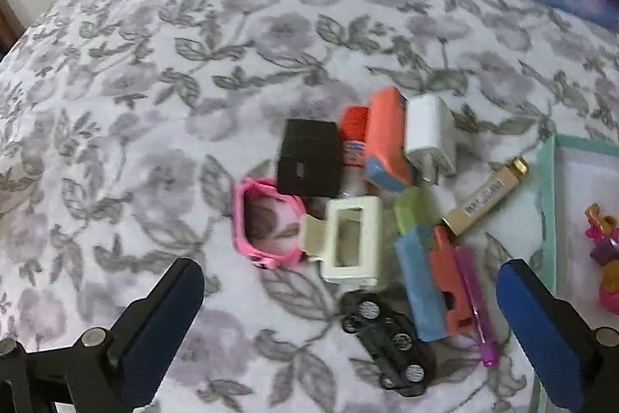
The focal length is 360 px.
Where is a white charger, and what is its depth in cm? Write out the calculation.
Pixel: (431, 125)
Opposite edges: (428, 94), (431, 184)
Size in pixels = √((431 − 428)² + (184 − 94)²) = 90 px
Real size ≈ 6.3 cm
Distance from the camera = focal length × real size ÷ size in pixels = 360 × 6.3 ÷ 90 = 25.2 cm
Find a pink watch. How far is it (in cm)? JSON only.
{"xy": [263, 187], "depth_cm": 24.1}
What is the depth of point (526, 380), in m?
0.18
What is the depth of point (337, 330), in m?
0.20
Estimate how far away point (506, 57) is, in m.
0.32
